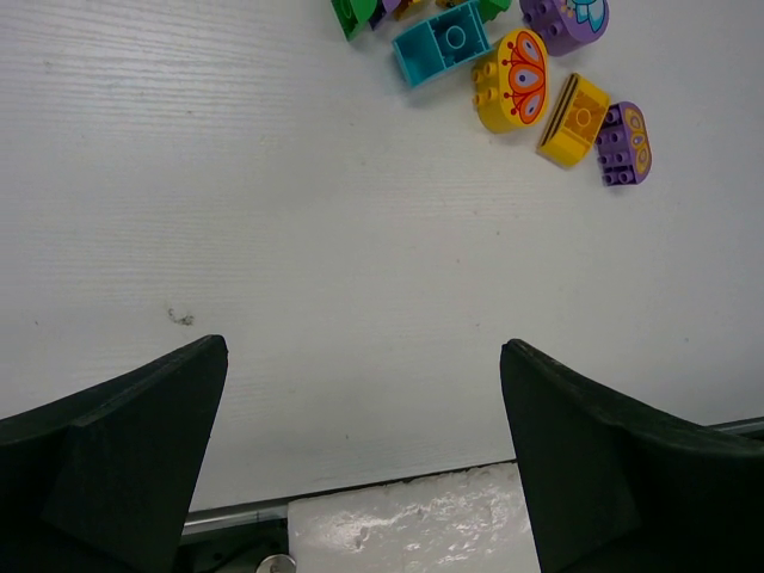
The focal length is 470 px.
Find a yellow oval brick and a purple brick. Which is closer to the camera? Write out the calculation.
Yellow oval brick: at (513, 81), depth ≈ 30.9 cm
Purple brick: at (623, 143), depth ≈ 34.6 cm
Comparison: 30.9 < 34.6
Closer: yellow oval brick
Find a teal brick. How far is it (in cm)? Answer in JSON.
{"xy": [442, 41], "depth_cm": 28.4}
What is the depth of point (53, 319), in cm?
27.8
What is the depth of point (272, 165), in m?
0.301
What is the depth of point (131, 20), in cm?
26.6
